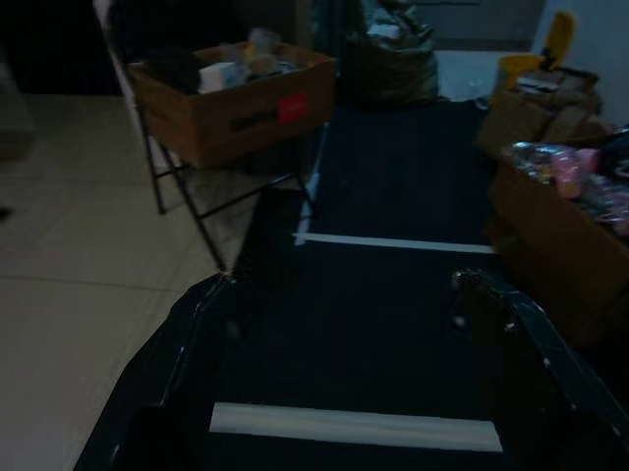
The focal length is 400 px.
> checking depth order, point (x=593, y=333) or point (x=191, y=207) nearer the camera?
point (x=593, y=333)
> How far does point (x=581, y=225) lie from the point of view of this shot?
89.5cm
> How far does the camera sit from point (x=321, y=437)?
84.4cm
